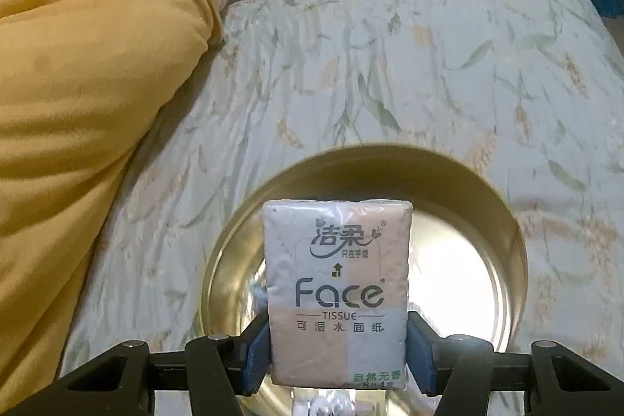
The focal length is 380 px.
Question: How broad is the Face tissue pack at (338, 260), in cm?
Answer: 4.6 centimeters

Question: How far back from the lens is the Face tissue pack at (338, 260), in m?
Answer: 0.121 meters

